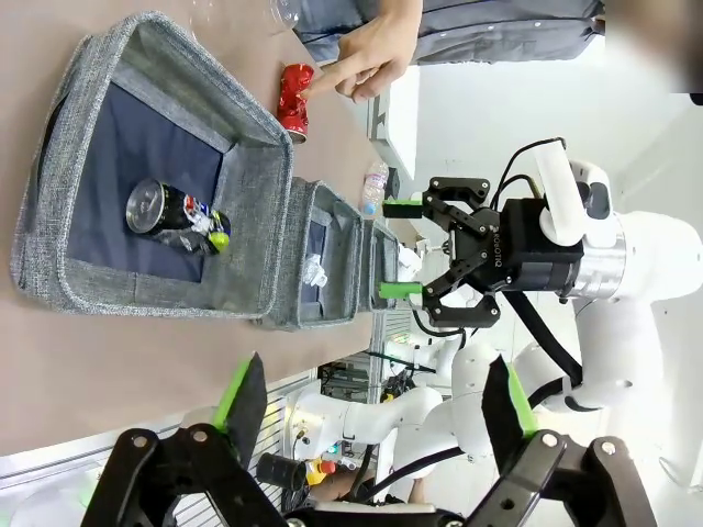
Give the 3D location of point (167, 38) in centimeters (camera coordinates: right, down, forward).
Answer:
(-15.1, -18.4, 25.5)

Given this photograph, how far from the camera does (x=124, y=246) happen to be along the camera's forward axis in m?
0.331

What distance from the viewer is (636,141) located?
90.33 inches

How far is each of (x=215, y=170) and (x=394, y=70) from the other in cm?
24.9

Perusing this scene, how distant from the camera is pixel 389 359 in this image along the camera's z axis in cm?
208.4

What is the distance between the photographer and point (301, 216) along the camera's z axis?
55.0 cm

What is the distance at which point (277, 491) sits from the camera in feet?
3.066

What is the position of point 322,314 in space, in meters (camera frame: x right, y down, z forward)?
(-0.070, 0.092, 0.809)

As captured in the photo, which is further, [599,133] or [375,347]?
[599,133]

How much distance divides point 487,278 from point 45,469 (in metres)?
0.559

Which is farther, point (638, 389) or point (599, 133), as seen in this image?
point (599, 133)

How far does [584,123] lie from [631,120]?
0.363 m

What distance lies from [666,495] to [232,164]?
9.134 feet

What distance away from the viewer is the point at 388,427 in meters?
0.990

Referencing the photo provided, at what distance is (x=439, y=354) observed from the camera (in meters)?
2.097

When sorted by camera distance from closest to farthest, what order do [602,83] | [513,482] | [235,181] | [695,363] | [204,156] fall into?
[513,482]
[204,156]
[235,181]
[695,363]
[602,83]

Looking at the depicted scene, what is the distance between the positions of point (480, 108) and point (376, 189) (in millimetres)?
2154

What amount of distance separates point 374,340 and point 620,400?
6.017ft

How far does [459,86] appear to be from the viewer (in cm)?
261.2

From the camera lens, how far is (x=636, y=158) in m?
2.483

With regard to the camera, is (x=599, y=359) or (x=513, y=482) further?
(x=599, y=359)

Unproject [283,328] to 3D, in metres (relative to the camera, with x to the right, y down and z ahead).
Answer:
(-0.109, 0.089, 0.586)

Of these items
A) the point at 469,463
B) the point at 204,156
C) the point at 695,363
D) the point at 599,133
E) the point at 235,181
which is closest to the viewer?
the point at 204,156
